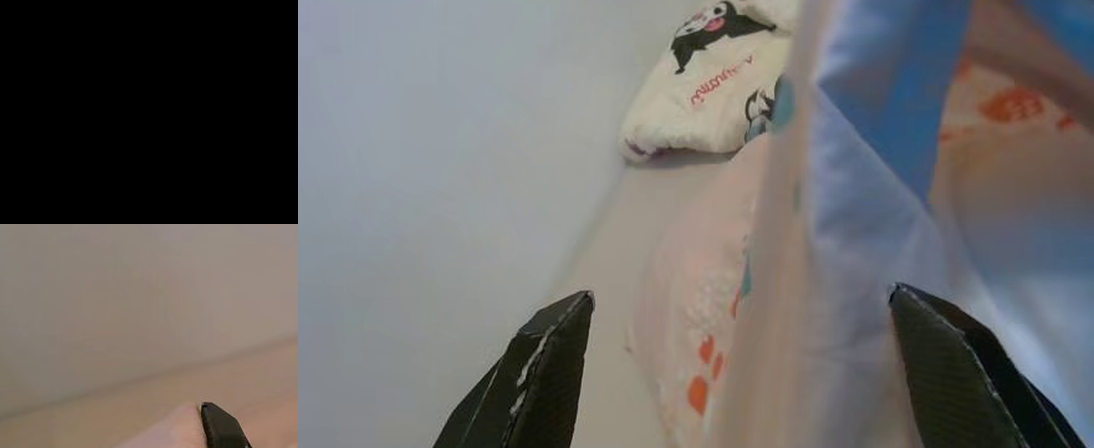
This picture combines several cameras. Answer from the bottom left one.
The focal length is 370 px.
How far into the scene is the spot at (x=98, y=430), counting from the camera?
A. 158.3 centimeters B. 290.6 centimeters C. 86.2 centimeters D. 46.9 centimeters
C
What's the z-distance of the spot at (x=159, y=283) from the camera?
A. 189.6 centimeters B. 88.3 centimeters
B
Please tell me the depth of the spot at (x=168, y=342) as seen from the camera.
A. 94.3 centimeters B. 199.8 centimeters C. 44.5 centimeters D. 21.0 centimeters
A
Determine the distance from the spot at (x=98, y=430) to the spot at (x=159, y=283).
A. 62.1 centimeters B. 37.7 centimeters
B
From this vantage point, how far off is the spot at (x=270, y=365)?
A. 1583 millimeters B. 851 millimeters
B
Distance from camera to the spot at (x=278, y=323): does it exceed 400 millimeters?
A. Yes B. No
A
